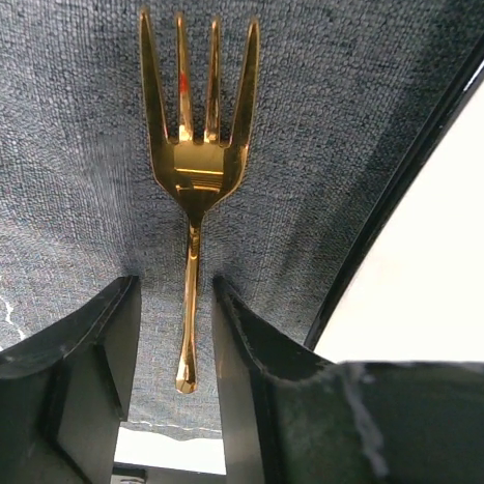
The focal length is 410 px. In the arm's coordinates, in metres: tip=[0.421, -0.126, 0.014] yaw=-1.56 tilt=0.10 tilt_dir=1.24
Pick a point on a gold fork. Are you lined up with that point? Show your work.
Gold fork: pixel (196, 183)
Spot straight below the gripper: (174, 283)
Offset right in the image ≈ 0.008 m
Offset up in the image ≈ 0.052 m
Image right, in the arm's axes = (cos(yaw), sin(yaw)) = (cos(-1.56), sin(-1.56)) = (0.011, -1.000)
Image up, in the arm's axes = (-sin(yaw), cos(yaw)) = (1.000, 0.011)
Move = offset right · image right + offset up · image up = 0.008 · (0.011, -1.000) + 0.052 · (1.000, 0.011) = (0.052, -0.007) m
Target = tip + move = (0.421, -0.126) + (0.052, -0.007) = (0.473, -0.133) m
Distance to move = √(0.052² + (-0.007)²) = 0.052 m
Lined up (within 0.02 m)? 0.052 ≥ 0.02, so no
